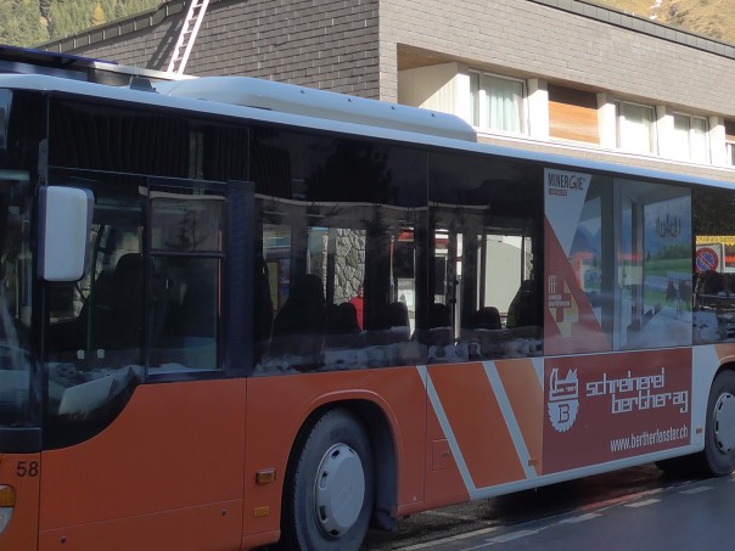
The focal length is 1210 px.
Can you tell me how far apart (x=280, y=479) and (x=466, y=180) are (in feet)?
8.80

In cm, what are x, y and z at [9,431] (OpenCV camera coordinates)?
(-165, 71, 557)

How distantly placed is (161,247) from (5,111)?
1.11 meters

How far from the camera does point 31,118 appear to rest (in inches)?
224

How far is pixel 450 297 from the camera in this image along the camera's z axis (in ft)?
27.5

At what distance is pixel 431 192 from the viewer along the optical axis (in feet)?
27.1

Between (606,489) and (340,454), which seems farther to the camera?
(606,489)

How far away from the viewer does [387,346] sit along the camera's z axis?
308 inches

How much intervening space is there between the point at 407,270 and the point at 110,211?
8.36 ft

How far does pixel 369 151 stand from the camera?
25.4 feet

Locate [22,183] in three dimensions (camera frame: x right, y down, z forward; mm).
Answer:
(-1619, -434, 5632)

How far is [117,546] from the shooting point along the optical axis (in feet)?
19.8

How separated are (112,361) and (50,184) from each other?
942 millimetres

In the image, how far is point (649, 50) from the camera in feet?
84.1

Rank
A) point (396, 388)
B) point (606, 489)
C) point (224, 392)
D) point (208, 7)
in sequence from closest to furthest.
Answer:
1. point (224, 392)
2. point (396, 388)
3. point (606, 489)
4. point (208, 7)

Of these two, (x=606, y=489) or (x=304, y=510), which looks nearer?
(x=304, y=510)

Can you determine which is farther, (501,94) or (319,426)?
(501,94)

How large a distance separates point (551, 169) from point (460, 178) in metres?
1.21

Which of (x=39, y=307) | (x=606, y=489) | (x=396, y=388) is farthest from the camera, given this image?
(x=606, y=489)

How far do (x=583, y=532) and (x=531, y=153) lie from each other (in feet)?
9.32

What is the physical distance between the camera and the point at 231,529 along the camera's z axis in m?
6.71

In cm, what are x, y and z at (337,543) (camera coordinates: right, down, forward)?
(-19, 164, 754)

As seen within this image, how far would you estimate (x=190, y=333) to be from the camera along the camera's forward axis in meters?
6.47
